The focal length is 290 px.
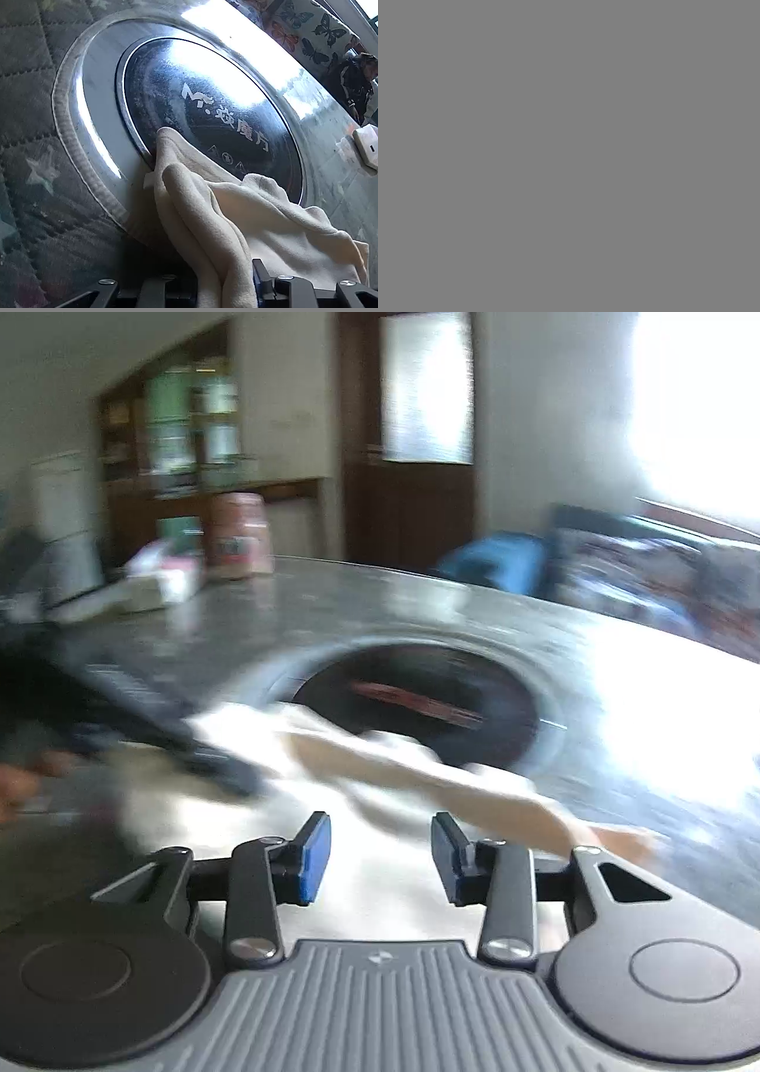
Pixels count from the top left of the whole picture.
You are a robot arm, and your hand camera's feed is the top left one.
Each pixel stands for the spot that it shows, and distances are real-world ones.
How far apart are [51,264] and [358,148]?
0.60m

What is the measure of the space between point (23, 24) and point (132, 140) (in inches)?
5.42

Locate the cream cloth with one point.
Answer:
[226,218]

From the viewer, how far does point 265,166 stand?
0.28 meters

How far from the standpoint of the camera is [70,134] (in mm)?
166

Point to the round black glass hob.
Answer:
[211, 106]

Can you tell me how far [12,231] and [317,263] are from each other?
21.6cm

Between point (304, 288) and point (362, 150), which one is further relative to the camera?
point (362, 150)

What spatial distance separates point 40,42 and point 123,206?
144 mm

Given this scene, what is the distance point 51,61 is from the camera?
0.610 feet

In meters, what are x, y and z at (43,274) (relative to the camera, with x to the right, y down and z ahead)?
(-0.071, 0.053, 0.115)

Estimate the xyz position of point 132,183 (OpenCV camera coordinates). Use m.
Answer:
(-0.036, 0.018, 0.177)

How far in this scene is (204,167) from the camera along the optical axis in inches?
7.96

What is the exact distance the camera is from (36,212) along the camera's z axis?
12.9 cm

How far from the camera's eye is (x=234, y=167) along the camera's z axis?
0.813ft

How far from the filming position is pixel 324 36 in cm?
164.5

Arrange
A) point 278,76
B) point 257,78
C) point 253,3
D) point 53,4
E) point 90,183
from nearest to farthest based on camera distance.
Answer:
point 90,183 → point 53,4 → point 257,78 → point 278,76 → point 253,3

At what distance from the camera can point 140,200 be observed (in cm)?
17.2

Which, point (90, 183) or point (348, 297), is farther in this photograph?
point (90, 183)

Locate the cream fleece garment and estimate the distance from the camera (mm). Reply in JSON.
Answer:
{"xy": [264, 218], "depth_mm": 190}
